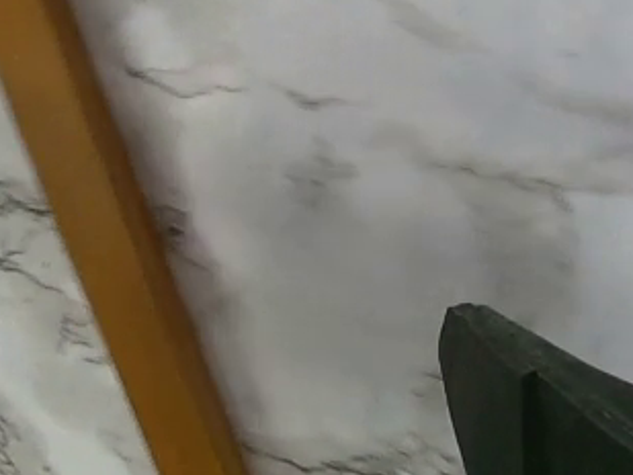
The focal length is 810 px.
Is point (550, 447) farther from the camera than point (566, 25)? no
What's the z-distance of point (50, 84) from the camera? around 181 mm
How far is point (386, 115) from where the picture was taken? around 182 mm
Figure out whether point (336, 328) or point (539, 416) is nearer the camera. point (539, 416)
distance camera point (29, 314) around 227 mm
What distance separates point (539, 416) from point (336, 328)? around 100 mm
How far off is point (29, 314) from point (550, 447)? around 167 mm
